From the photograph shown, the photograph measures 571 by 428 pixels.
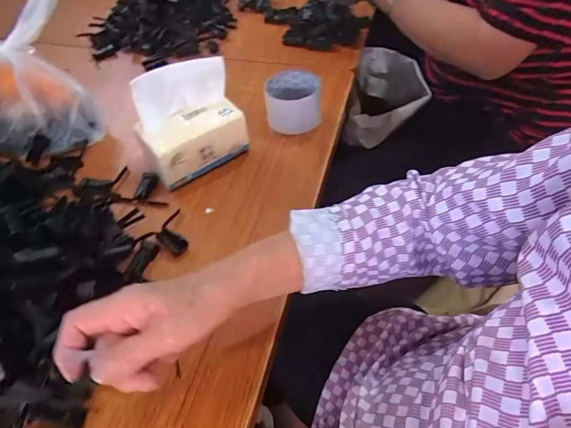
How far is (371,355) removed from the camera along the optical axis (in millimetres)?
428

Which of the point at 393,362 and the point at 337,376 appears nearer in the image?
the point at 393,362

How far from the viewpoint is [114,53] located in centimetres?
77.7

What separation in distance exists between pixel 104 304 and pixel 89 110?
0.44 meters

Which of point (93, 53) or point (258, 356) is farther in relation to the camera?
point (93, 53)

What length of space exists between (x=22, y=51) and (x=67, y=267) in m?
0.36

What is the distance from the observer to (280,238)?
0.35 m

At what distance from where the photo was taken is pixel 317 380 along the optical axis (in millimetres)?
634

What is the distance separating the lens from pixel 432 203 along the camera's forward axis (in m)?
0.35

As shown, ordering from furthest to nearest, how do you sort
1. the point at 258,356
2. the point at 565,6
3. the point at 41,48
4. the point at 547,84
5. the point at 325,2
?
1. the point at 41,48
2. the point at 325,2
3. the point at 547,84
4. the point at 565,6
5. the point at 258,356

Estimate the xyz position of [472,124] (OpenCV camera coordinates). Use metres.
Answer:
(0.339, -0.163, 0.712)

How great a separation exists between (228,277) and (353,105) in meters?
0.57

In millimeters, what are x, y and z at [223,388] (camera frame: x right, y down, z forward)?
(-58, 163, 363)

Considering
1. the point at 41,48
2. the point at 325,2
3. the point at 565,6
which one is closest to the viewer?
the point at 565,6

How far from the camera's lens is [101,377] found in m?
0.27

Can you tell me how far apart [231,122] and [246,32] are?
1.243ft

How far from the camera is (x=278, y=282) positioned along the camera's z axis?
1.105 feet

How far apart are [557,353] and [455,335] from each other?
21.2 centimetres

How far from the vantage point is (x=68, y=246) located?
1.362 feet

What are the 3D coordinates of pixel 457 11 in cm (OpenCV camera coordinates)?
(27.2, -32.1, 61.9)

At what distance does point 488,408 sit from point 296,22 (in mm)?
760

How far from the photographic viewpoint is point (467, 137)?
0.71 metres

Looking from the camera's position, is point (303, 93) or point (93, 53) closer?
point (303, 93)
